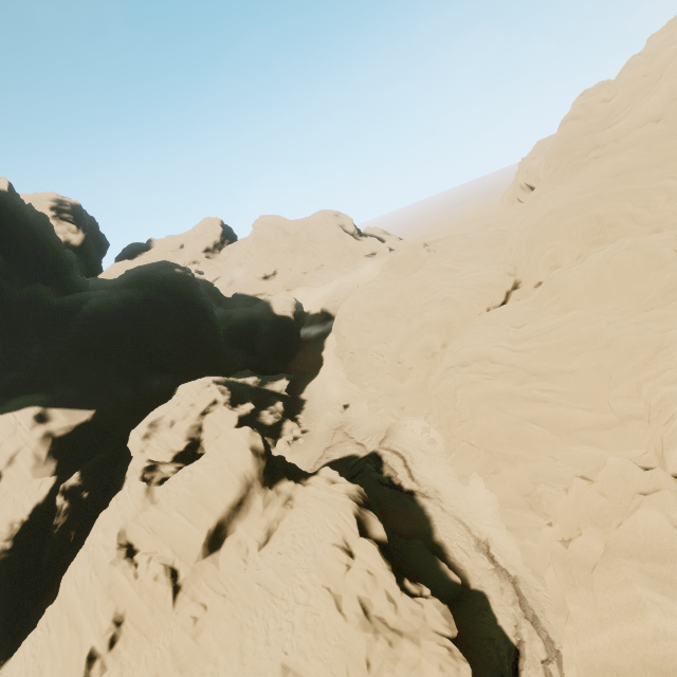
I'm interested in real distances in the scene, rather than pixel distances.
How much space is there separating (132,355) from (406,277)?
4167 cm

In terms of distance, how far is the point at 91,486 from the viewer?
36781 mm

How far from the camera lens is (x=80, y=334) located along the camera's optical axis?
4741 cm

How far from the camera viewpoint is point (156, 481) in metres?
38.1

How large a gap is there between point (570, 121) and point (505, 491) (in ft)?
111

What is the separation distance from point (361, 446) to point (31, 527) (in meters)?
33.4

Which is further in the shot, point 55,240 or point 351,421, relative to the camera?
point 55,240

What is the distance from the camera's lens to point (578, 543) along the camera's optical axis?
258 inches

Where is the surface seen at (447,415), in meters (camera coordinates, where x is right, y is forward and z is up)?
(9.50, 29.36, -6.65)

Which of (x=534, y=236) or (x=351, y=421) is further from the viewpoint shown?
(x=351, y=421)

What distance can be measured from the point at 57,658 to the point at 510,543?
26.3m

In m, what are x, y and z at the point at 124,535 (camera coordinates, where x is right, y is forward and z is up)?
(-13.14, 20.77, -12.10)

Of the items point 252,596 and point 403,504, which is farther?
point 403,504

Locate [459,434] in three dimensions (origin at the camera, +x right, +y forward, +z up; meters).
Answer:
(10.09, 28.20, -7.98)

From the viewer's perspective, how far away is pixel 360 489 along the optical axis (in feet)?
84.5

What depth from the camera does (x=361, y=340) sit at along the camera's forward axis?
47719 millimetres

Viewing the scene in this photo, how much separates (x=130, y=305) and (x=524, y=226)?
5447 centimetres

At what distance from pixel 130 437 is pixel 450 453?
108 feet

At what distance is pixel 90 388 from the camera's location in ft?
142

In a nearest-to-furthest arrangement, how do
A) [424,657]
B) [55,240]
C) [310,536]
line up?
[424,657], [310,536], [55,240]

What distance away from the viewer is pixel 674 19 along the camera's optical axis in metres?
33.4

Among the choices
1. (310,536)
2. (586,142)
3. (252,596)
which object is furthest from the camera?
(586,142)

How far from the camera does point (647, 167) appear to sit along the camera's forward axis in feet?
84.7
